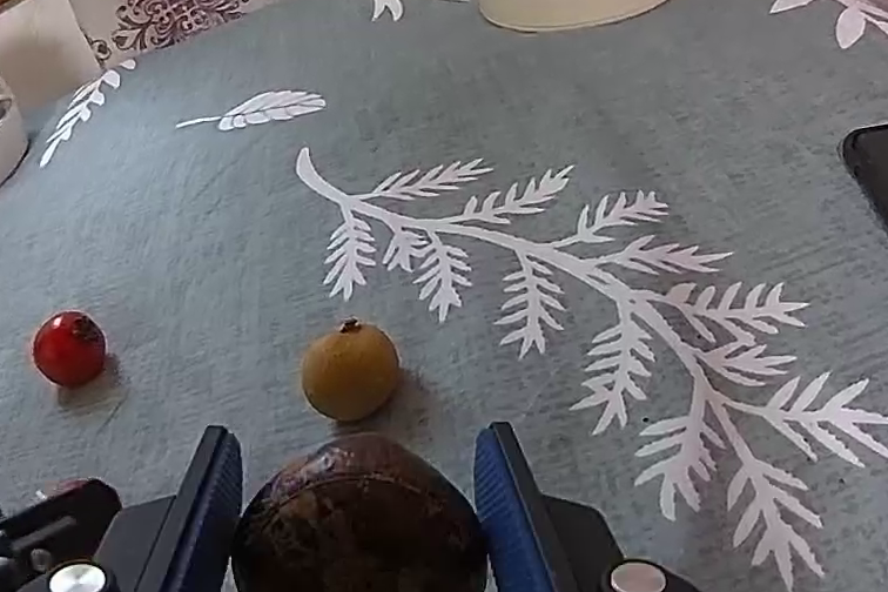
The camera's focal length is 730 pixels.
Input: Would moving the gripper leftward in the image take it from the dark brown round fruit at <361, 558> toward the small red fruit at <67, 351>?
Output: yes
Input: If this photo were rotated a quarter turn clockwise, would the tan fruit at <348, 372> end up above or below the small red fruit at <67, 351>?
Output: below
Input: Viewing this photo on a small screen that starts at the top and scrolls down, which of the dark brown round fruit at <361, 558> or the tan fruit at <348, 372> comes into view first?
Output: the tan fruit
